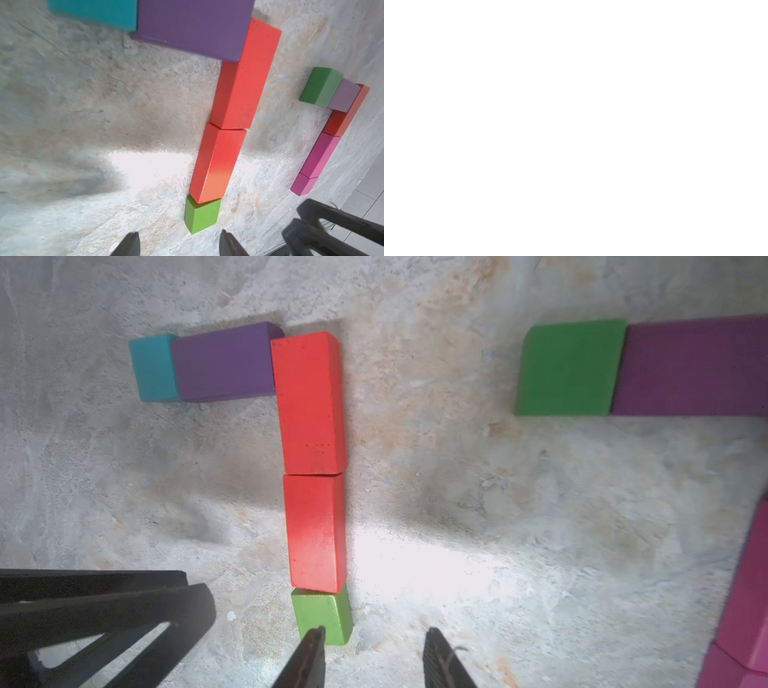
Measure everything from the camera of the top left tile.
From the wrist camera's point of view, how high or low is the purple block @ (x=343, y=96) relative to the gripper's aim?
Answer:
49 mm up.
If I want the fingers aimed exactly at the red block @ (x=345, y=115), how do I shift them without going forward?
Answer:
196 mm to the right / 25 mm up.
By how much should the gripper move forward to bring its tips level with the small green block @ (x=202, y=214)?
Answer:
39 mm.
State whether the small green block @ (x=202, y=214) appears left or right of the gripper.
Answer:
Right.
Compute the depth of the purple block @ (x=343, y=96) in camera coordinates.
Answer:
175 mm.
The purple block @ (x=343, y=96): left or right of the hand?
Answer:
Right.
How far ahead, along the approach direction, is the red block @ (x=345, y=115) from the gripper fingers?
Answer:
130 mm.
